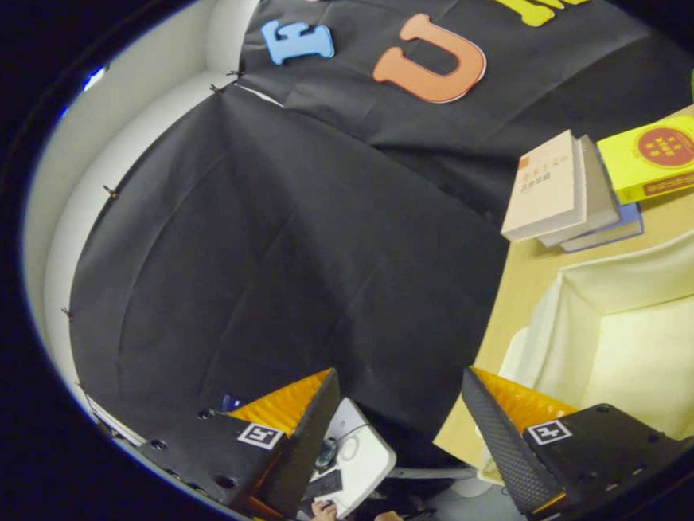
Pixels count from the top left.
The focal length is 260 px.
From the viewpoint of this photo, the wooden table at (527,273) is 0.426 metres away.
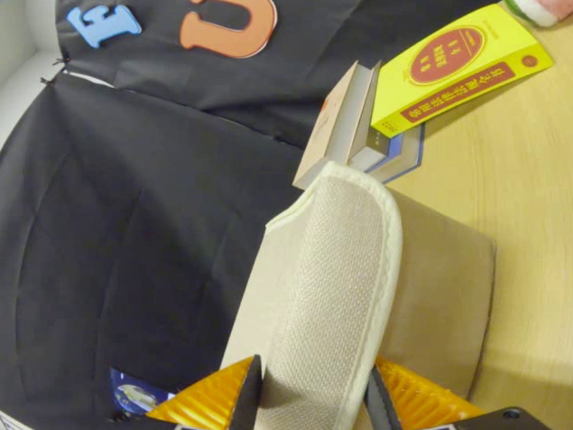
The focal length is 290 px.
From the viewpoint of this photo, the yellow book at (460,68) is 0.252 metres away.
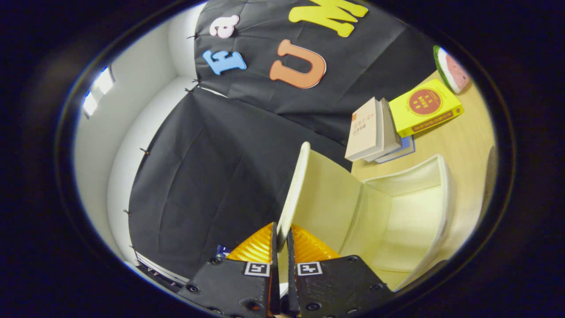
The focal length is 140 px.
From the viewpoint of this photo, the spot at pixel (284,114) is 1.000 metres away.
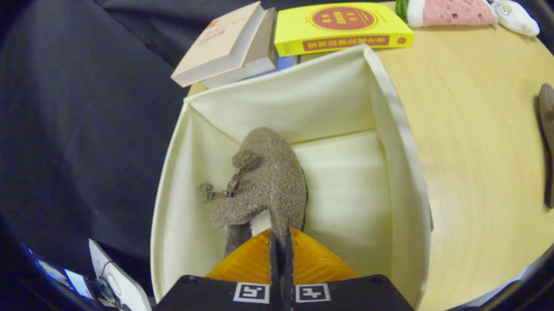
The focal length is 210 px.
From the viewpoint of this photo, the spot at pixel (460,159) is 0.194 metres away.
